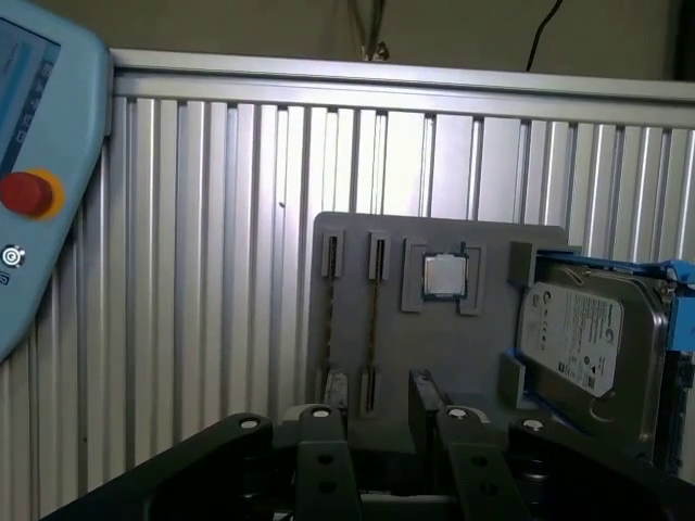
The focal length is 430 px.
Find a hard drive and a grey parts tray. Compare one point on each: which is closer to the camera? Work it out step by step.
Hard drive: pixel (592, 325), depth ≈ 25.5 cm
Grey parts tray: pixel (454, 337), depth ≈ 35.2 cm
Comparison: 25.5 < 35.2
Closer: hard drive
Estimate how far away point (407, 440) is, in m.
0.360
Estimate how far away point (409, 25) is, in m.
1.007
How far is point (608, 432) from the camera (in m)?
0.237
